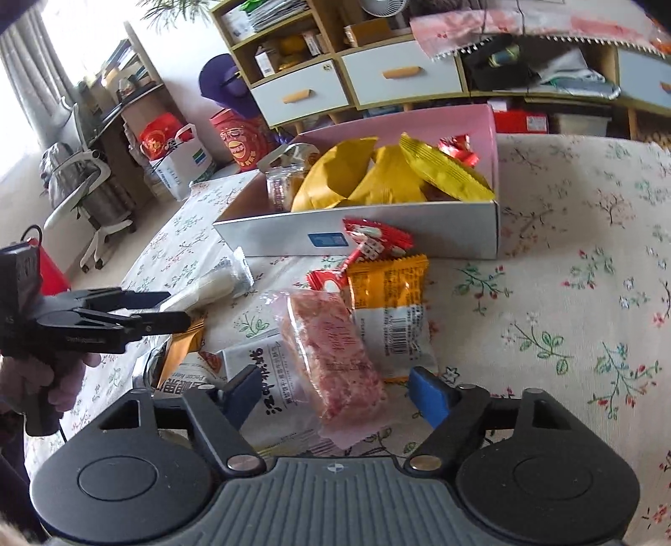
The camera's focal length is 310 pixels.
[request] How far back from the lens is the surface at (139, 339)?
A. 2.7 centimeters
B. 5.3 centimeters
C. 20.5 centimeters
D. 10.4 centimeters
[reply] C
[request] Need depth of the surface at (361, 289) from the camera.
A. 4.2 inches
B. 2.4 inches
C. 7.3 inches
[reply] C
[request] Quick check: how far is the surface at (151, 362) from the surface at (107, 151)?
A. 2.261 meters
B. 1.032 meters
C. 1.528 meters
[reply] A
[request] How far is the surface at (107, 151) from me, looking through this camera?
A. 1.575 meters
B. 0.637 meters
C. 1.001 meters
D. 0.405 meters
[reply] A
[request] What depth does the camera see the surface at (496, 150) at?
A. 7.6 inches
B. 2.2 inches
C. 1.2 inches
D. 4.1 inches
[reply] A
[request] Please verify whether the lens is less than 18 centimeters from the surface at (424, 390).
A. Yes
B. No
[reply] A
